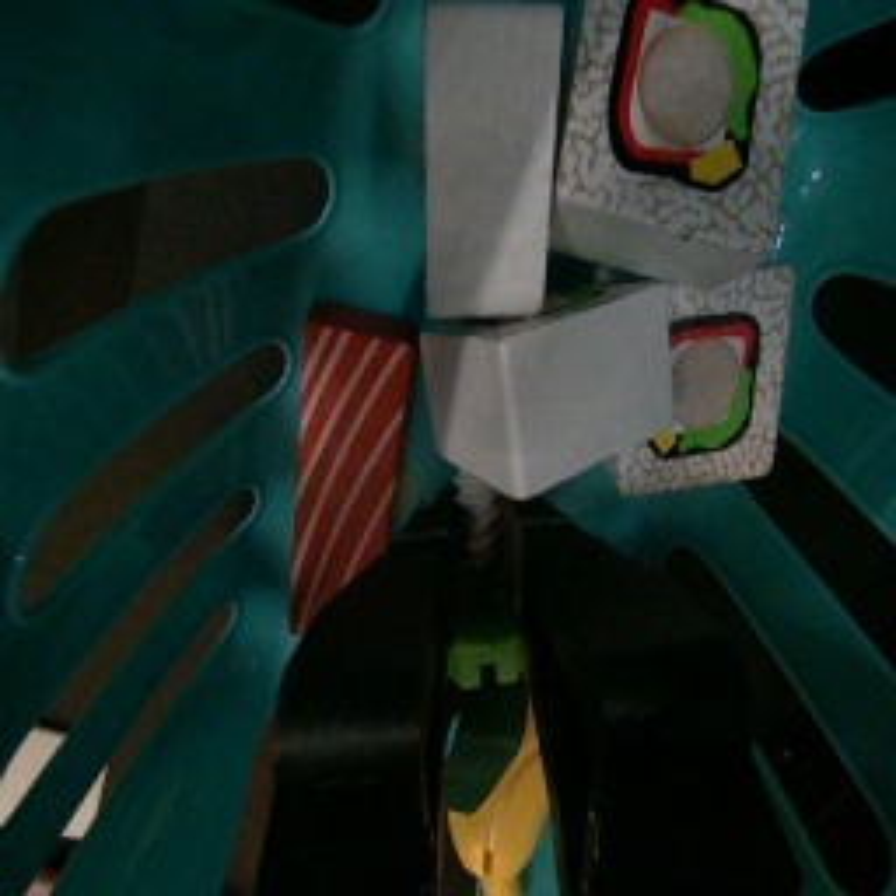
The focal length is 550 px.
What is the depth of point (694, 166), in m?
0.102
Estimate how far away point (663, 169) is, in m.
0.103
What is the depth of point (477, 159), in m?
0.100
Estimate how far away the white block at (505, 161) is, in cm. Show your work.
Real span ≈ 2.2 cm
Opposite edges: (428, 161), (551, 161)
Span in the image = 551 - 428 = 123 px
Distance = focal length × real span / span in the image = 550 × 2.2 / 123 = 9.8 cm
